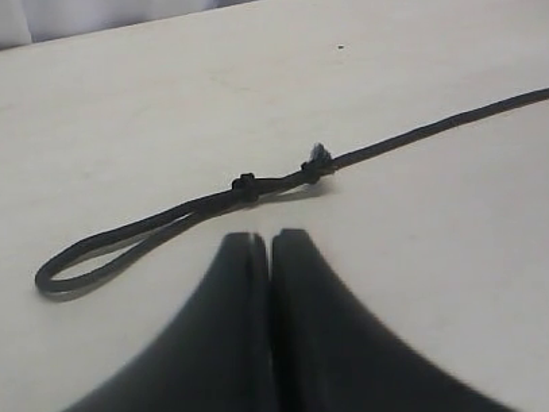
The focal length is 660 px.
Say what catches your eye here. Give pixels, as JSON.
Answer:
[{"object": "cord", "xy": [440, 124]}]

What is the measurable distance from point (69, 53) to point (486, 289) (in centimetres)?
44.9

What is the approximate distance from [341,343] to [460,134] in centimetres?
44.0

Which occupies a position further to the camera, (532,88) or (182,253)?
(532,88)

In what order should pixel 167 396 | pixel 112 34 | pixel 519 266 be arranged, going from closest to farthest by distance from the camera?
pixel 167 396
pixel 519 266
pixel 112 34

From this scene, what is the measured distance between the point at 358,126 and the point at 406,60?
125 millimetres

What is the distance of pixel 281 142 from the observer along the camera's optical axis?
49.4 cm

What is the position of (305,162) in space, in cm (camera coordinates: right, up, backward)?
(2.2, 3.0, -46.3)

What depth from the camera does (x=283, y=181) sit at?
0.45 m

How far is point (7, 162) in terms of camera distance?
0.49 metres

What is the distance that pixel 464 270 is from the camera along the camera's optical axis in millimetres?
385

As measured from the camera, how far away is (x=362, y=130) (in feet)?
1.65

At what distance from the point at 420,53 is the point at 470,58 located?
0.145ft

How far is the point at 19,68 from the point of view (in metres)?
0.61

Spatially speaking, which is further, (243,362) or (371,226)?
(371,226)

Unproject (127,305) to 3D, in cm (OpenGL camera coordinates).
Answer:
(-8.1, -5.4, -37.3)

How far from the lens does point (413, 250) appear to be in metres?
0.40

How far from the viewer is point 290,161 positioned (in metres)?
0.47
